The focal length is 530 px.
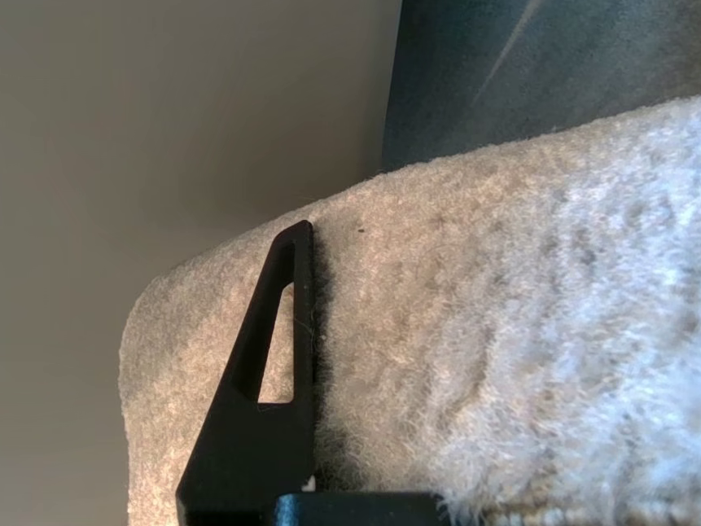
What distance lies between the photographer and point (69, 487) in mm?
466

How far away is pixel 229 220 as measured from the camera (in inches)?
11.84

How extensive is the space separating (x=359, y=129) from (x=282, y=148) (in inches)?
1.94

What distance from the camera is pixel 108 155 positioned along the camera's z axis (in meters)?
0.22

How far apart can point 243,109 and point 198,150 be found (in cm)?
3.0

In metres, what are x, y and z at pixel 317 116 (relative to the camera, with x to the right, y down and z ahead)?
(-0.018, -0.077, 0.276)

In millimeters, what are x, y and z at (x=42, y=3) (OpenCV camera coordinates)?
(-102, -86, 165)

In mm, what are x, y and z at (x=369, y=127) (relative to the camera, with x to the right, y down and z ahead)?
(10, -78, 307)

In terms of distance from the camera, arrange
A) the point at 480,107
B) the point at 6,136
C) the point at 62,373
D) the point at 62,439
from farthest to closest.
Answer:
the point at 480,107
the point at 62,439
the point at 62,373
the point at 6,136

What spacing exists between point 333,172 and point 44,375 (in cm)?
22.4

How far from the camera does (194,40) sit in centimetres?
20.5

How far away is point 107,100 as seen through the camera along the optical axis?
204 millimetres

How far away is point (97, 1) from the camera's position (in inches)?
6.85

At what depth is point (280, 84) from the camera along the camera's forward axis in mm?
246

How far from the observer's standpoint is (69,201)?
0.23m

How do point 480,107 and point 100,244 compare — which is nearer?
point 100,244

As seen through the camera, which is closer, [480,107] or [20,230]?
[20,230]

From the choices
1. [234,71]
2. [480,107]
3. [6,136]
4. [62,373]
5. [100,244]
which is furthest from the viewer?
[480,107]

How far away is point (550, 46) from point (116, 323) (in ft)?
1.17

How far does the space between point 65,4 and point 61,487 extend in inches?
17.47

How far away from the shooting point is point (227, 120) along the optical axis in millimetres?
245

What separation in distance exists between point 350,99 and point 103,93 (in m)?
0.13

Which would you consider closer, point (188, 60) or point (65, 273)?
point (188, 60)
